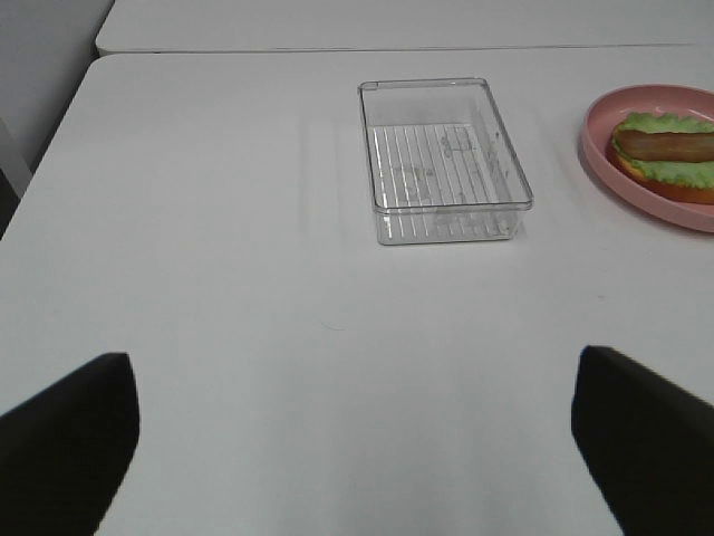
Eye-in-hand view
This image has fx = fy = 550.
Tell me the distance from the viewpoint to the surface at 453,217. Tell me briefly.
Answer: Maybe 465 mm.
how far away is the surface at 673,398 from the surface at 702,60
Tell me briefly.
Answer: ~746 mm
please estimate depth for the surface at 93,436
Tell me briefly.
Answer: Estimated at 101 mm.
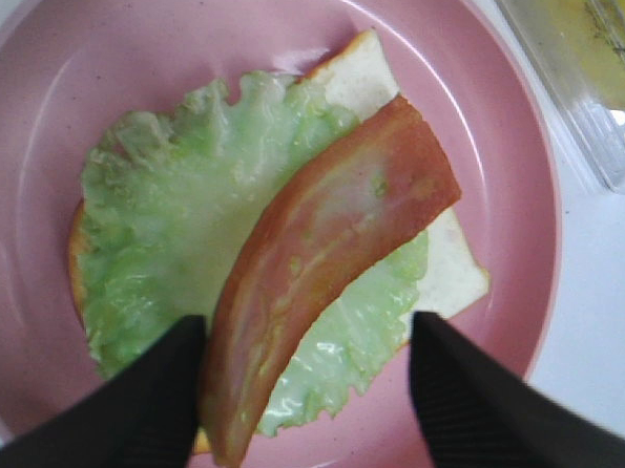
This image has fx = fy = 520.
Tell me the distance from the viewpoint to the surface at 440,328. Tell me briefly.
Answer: Maybe 106 mm.
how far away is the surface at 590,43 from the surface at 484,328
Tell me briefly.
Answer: ~120 mm
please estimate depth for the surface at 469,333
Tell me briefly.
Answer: Estimated at 218 mm.
